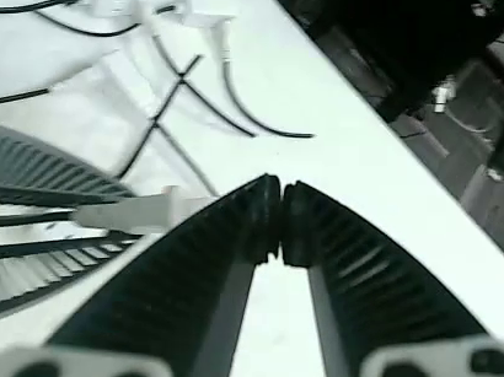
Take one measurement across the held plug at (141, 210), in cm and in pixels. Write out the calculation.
Actual size ≈ 1.4 cm
Opposite edges: (138, 196), (147, 234)
Size in pixels = √((147 - 138)² + (234 - 196)²) = 39 px
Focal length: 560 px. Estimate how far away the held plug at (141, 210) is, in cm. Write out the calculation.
Distance = focal length × actual size / size in pixels = 560 × 1.4 / 39 = 20.1 cm
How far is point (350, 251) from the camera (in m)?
0.107
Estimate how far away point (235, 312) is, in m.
0.103
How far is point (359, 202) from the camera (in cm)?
51.4
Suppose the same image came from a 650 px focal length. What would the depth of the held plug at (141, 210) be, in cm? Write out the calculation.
Distance = focal length × actual size / size in pixels = 650 × 1.4 / 39 = 23.3 cm
